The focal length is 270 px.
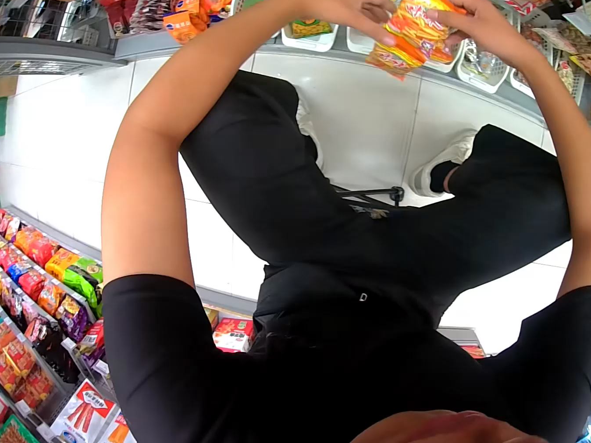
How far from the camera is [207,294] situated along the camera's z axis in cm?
92.1

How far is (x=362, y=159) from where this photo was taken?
2.422ft

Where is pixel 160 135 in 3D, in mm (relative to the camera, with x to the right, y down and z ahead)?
(-122, -75, 211)

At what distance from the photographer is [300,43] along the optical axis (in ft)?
1.746

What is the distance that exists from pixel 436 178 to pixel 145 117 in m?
0.652

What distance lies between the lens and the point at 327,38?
55.0 cm

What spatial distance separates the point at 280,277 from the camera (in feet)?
1.580

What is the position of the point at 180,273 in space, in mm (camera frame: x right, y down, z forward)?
(-93, 42, 201)

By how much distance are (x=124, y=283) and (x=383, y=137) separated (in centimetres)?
74.4

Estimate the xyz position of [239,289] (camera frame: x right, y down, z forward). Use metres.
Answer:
(-0.211, 0.253, 0.969)

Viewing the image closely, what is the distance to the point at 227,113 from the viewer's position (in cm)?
27.2

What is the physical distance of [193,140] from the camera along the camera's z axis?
0.937 ft

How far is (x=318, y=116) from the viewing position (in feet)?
2.362

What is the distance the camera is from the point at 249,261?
93.3cm

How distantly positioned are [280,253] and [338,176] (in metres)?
0.371
